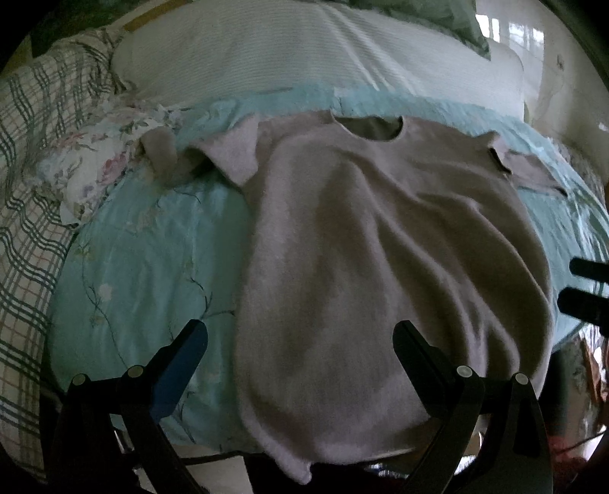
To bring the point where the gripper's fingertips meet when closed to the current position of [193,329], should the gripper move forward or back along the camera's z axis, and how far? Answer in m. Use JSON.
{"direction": "back", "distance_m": 0.034}

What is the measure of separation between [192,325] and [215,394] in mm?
120

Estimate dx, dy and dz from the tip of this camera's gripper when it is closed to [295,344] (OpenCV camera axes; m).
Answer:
(-0.004, 0.039, 0.055)

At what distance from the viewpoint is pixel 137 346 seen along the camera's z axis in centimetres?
19.6

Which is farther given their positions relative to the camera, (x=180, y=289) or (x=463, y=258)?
(x=180, y=289)

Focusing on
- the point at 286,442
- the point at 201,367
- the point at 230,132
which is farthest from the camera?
the point at 230,132

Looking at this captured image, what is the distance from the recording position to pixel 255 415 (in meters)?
0.158

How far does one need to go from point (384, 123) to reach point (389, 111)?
0.318 ft

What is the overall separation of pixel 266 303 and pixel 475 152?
463 mm

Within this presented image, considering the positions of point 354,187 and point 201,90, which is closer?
point 354,187

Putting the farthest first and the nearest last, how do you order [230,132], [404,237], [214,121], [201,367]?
[214,121] → [230,132] → [404,237] → [201,367]

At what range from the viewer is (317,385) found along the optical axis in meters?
0.165

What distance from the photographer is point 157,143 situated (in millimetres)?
402

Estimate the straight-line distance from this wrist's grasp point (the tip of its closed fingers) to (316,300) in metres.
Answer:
0.079

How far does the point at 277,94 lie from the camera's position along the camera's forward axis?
1.662ft

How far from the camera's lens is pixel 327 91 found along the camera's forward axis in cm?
49.7

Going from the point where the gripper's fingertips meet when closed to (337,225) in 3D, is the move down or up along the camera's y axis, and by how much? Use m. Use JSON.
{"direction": "up", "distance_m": 0.067}

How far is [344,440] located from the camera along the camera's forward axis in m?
0.139

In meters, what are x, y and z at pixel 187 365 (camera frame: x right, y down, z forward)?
(-0.049, 0.047, 0.085)

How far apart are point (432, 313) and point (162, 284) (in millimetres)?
290

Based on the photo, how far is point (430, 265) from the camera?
0.664ft

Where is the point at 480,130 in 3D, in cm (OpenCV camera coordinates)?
(45.3, -31.4, 39.6)

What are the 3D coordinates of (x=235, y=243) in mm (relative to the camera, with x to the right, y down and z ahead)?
(-78, -15, 275)

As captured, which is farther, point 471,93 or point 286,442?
point 471,93

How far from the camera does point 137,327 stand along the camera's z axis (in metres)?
0.211

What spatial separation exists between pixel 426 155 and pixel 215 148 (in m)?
0.351

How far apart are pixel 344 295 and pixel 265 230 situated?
0.372 ft
